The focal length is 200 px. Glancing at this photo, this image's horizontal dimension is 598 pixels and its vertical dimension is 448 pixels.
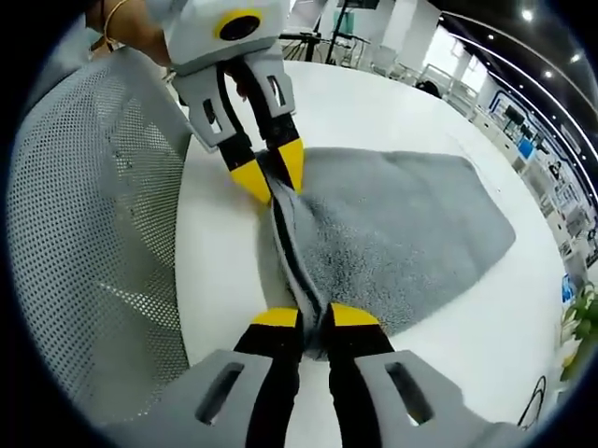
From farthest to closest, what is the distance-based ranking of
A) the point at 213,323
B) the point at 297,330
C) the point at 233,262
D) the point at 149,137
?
the point at 149,137 → the point at 233,262 → the point at 213,323 → the point at 297,330

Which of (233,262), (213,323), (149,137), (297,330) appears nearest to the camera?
(297,330)

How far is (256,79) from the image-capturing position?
117mm

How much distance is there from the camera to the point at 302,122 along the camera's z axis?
0.263 m

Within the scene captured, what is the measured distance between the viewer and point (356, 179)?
195 millimetres

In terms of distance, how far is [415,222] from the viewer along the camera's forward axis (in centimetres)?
17.4

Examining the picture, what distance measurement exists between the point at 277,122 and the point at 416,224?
154 millimetres

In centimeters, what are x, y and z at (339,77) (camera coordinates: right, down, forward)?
(8.9, -41.8, 47.8)

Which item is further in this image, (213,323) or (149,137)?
(149,137)

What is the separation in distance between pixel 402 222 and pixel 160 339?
21.9 cm

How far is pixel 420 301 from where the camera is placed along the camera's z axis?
131 millimetres

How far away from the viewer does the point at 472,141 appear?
0.469 m

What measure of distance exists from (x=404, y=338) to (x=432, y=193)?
0.538ft

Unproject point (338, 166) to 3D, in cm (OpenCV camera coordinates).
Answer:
(3.1, -5.5, 20.2)

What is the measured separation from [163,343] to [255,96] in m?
0.192

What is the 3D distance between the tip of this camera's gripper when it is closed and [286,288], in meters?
0.029

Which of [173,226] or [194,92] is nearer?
[194,92]

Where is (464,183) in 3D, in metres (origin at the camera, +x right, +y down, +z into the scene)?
(0.233, -0.053, 0.228)

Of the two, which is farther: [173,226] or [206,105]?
[173,226]

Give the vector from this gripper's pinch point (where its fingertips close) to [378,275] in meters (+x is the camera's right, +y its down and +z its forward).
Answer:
(0.040, -0.013, 0.010)

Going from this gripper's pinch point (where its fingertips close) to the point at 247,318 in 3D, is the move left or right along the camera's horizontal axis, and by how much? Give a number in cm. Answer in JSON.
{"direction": "left", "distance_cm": 5.3}

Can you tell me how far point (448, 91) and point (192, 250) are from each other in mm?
3189

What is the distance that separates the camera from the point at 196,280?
12.2 cm

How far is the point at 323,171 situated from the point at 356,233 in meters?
0.075

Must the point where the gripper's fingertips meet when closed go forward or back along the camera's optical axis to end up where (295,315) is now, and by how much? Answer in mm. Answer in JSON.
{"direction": "back", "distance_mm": 36}

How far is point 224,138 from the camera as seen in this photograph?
0.122 metres

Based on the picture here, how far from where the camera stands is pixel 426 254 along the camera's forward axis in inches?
6.10
